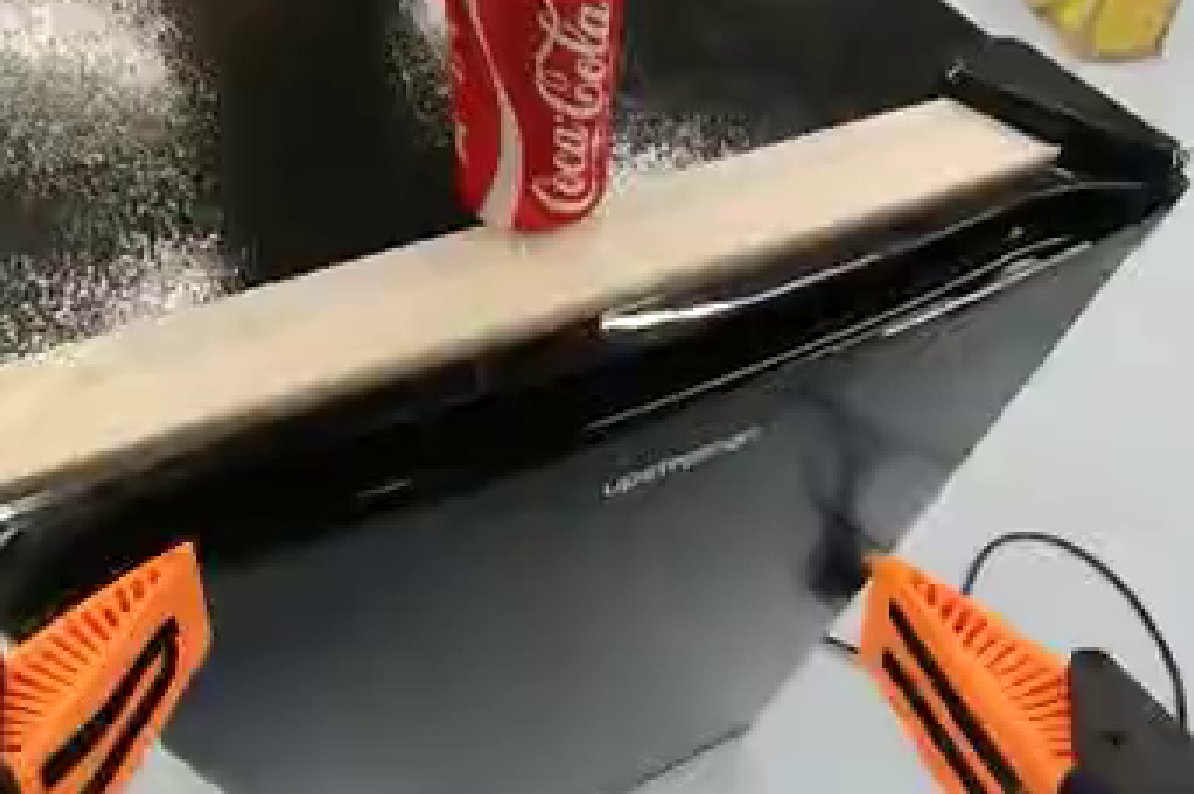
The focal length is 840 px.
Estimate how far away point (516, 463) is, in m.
0.30
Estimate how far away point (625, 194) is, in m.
0.33
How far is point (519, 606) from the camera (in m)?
0.39
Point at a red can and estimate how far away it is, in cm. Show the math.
Pixel: (540, 78)
Opposite edges: (446, 54), (621, 54)
Apparent span = 621 - 446 = 175 px
Real span ≈ 5.6 cm
Distance = focal length × real span / apparent span = 840 × 5.6 / 175 = 26.9 cm
